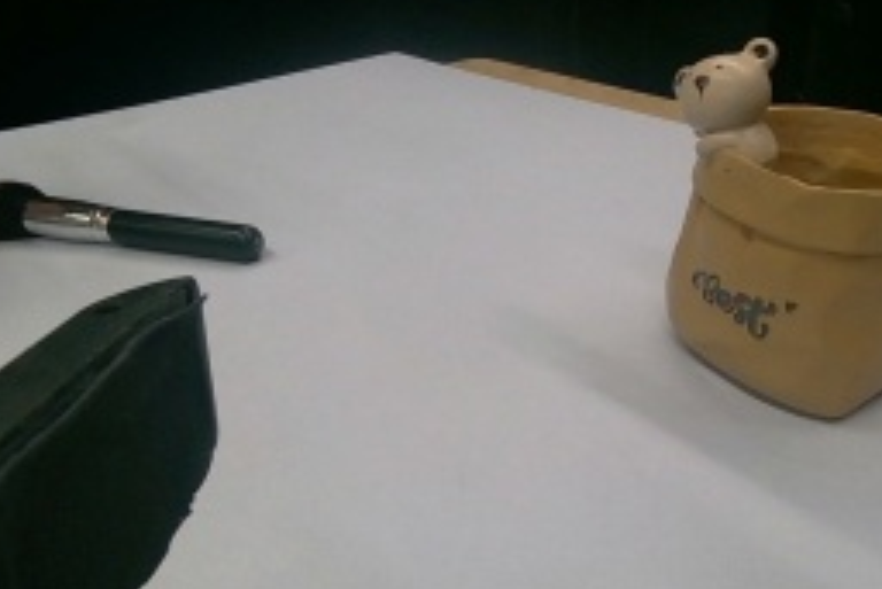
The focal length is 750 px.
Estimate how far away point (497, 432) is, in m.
0.23
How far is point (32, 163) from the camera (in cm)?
46.8
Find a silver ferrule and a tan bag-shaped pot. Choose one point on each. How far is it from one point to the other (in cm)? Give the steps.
Silver ferrule: at (56, 218), depth ≈ 36.3 cm
Tan bag-shaped pot: at (811, 253), depth ≈ 20.8 cm
Difference in the image plane ≈ 30.5 cm
Depth difference = 36.3 − 20.8 = 15.5 cm
Straight-line distance = √(difference in the image plane² + depth difference²) = √(30.5² + 15.5²) = 34.2 cm
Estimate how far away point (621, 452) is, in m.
0.22
